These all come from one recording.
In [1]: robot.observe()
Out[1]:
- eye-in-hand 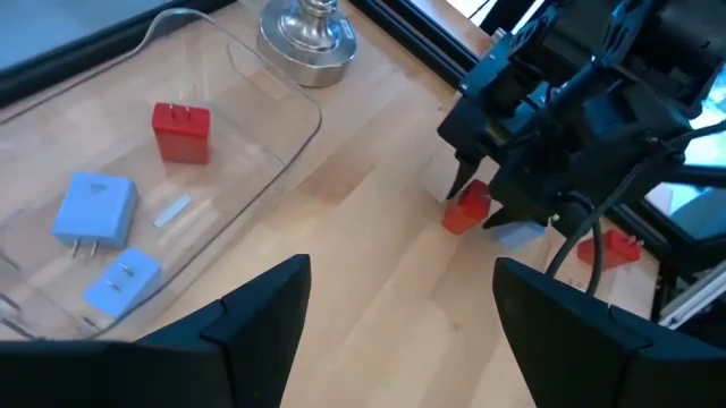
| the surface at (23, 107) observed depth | 34 centimeters. |
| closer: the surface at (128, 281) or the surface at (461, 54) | The surface at (128, 281). |
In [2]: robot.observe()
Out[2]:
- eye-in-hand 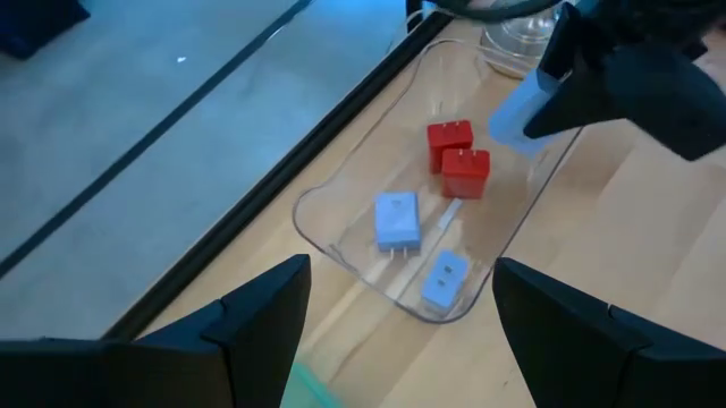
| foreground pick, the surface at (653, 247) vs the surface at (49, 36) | The surface at (653, 247). |
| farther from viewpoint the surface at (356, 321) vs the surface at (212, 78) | The surface at (212, 78). |
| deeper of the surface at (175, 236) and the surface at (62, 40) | The surface at (62, 40). |
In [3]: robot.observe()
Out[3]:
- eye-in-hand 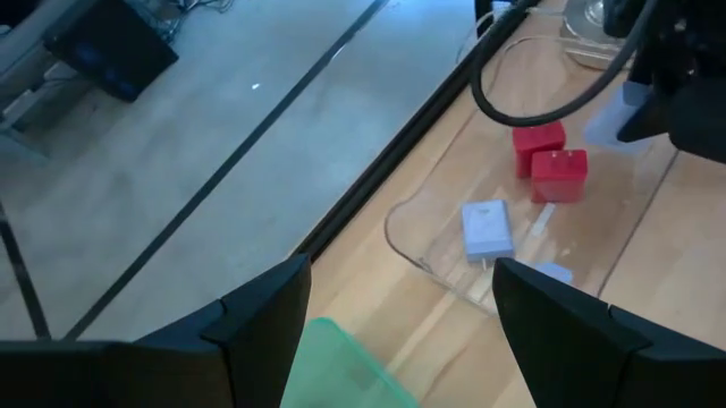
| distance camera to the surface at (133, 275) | 172 centimeters. |
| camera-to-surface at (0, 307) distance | 193 centimeters. |
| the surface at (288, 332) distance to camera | 9 centimeters. |
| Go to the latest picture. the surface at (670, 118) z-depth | 22 centimeters. |
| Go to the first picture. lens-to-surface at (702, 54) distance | 25 centimeters. |
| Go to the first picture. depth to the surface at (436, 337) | 39 centimeters. |
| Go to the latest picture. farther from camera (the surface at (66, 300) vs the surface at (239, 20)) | The surface at (239, 20). |
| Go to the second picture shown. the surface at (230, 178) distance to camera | 151 centimeters. |
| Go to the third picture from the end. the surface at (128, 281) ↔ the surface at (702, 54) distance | 43 centimeters. |
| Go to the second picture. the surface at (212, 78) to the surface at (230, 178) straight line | 60 centimeters. |
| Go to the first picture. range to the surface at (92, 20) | 40 centimeters. |
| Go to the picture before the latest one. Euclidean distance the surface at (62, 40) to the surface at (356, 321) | 265 centimeters. |
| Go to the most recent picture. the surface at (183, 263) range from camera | 165 centimeters. |
